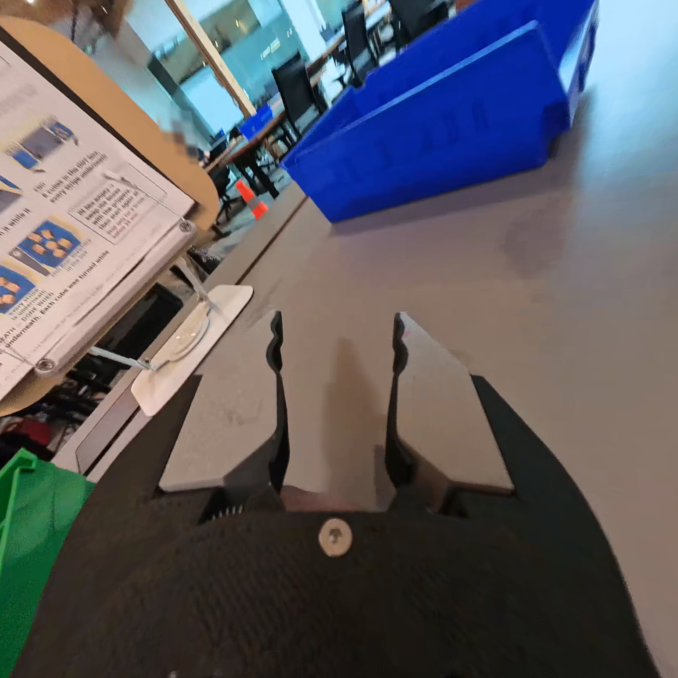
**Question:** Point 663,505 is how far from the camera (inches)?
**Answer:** Point 663,505 sits about 4.1 in away.

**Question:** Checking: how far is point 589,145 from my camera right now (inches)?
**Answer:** Depth: 9.2 in.

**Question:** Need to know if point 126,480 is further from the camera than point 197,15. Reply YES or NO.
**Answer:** NO

